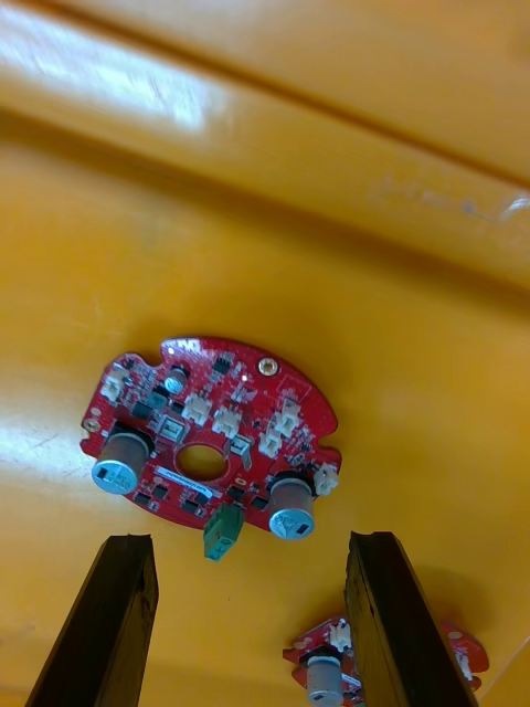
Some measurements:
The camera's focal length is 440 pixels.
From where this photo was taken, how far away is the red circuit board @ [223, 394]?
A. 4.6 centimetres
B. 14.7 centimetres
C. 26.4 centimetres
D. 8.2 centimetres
B.
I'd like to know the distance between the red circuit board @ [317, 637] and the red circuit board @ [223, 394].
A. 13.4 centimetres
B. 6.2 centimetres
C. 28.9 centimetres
A.
